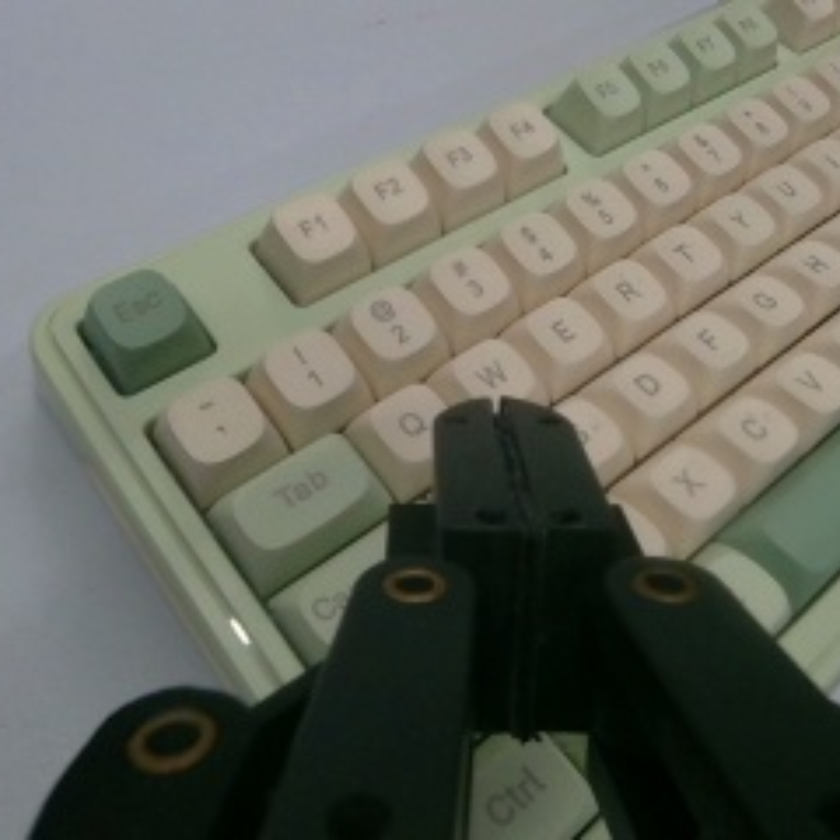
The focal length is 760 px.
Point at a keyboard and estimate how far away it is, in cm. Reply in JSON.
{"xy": [778, 246], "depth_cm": 17.5}
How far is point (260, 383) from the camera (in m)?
0.14
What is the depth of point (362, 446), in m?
0.14
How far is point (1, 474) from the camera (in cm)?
15.9
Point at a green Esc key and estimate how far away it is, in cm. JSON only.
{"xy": [145, 337], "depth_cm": 13.4}
